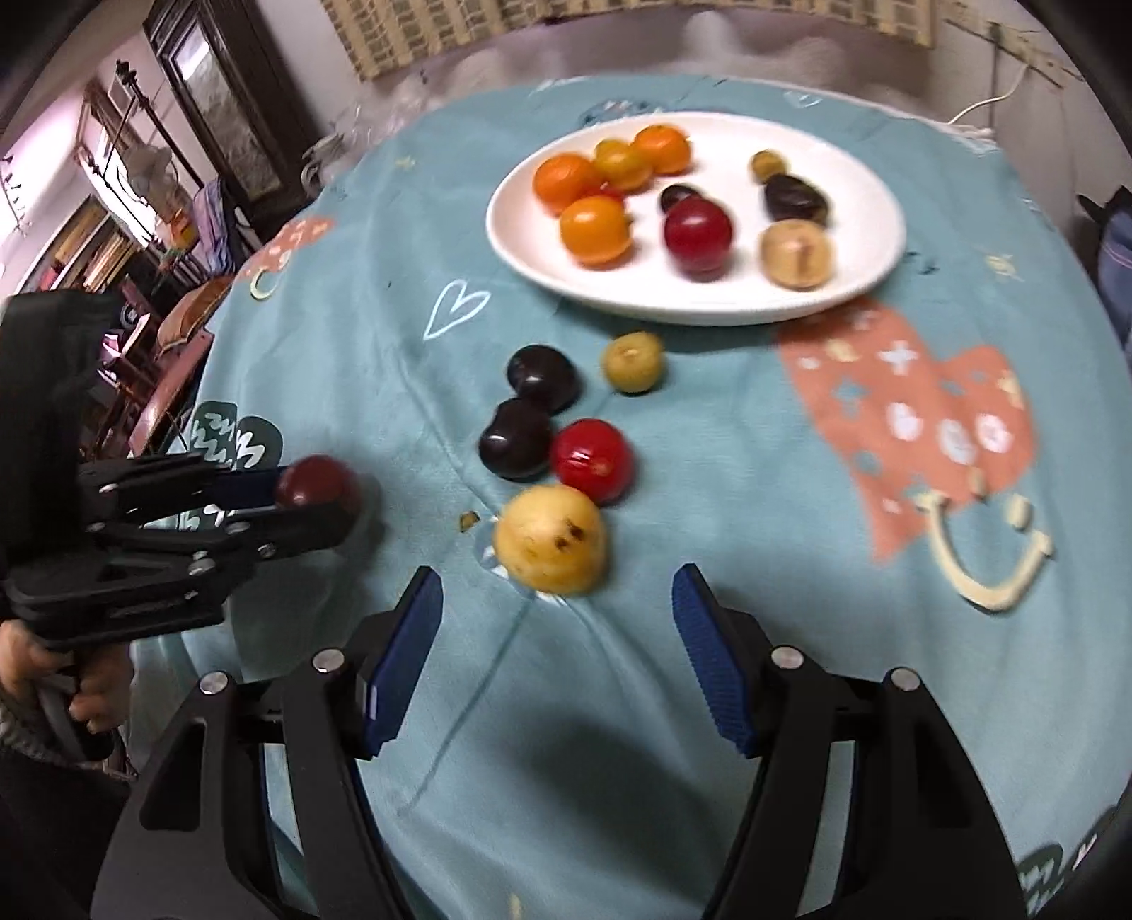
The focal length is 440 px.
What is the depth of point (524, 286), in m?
0.241
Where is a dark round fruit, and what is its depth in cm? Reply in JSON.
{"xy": [540, 371], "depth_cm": 18.4}
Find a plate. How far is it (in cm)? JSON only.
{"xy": [646, 285], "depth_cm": 21.1}
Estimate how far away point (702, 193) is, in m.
0.209
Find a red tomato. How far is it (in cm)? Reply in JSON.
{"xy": [591, 455], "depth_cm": 15.1}
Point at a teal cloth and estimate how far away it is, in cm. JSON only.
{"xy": [559, 768], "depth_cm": 12.4}
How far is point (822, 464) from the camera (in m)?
0.150
